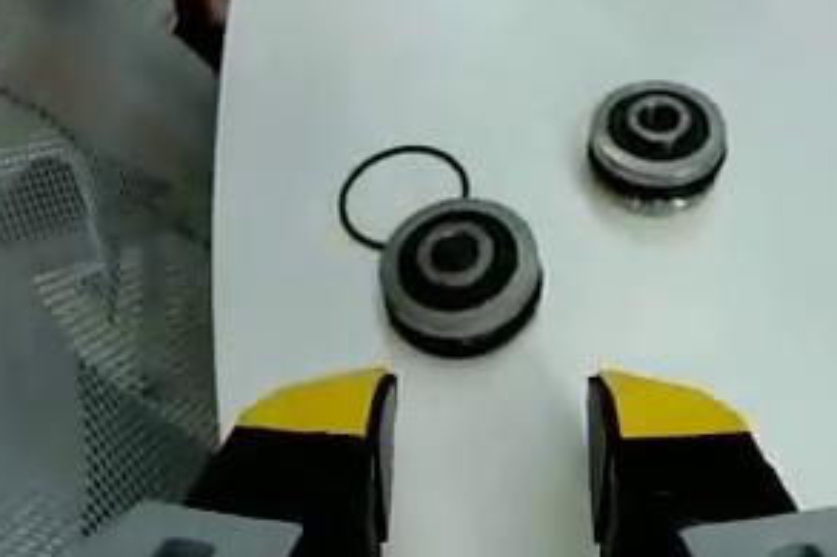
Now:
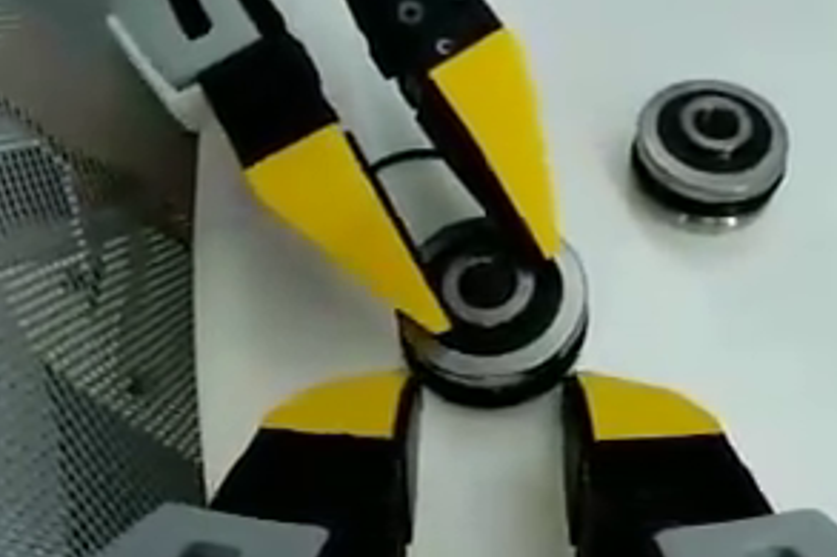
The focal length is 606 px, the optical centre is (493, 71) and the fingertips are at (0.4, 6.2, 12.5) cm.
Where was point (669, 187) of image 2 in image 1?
[617, 174]
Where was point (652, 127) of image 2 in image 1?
[603, 123]
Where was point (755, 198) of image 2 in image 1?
[697, 182]
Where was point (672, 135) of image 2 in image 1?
[620, 130]
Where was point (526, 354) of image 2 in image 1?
[488, 310]
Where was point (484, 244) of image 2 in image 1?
[452, 220]
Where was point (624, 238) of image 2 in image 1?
[578, 218]
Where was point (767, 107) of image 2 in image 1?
[706, 102]
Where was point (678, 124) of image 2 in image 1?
[625, 120]
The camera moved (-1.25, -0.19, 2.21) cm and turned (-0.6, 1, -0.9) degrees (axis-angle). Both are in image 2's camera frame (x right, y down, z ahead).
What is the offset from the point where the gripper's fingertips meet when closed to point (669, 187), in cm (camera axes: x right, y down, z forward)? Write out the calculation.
Same point in image 1: (617, 174)
Lens distortion: small
Without the rotation = (617, 174) rotated by (0.6, -1, 0.9) degrees = (604, 169)
Parallax in x = 604 - 669 = -65 px
Pixels from centre = 604 - 493 = 111 px
Depth = (focal length * move right - pixels from centre * move ahead) / parallax = (606 * (-1.25) - 111 * 2.21) / (-65) = (-757.5 - 245.31) / (-65) = -1002.81 / (-65) = 15.4 cm
Right of the camera ~ 4.7 cm
Down from the camera ~ 3.1 cm
Offset = (right, down, depth) - fingertips = (4.7, 3.1, 15.4) - (0.4, 6.2, 12.5) = (4.3, -3.1, 2.9) cm
Between the fingers? no
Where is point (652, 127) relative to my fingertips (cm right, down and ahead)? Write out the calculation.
Same point in image 1: (603, 123)
Lens distortion: small
Without the rotation = (603, 123) rotated by (0.6, -1, 0.9) degrees = (591, 118)
Parallax in x = 591 - 652 = -61 px
Pixels from centre = 591 - 493 = 98 px
Depth = (focal length * move right - pixels from centre * move ahead) / parallax = (606 * (-1.25) - 98 * 2.21) / (-61) = (-757.5 - 216.58) / (-61) = -974.08 / (-61) = 16.0 cm
Right of the camera = (x - centre x) * depth / focal length = (652 - 493) * 16.0 / 606 = 4.2 cm
Down from the camera = (y - centre y) * depth / focal length = (127 - 71) * 16.0 / 606 = 1.5 cm
Offset = (right, down, depth) - fingertips = (4.2, 1.5, 16.0) - (0.4, 6.2, 12.5) = (3.8, -4.7, 3.5) cm
Between the fingers? no
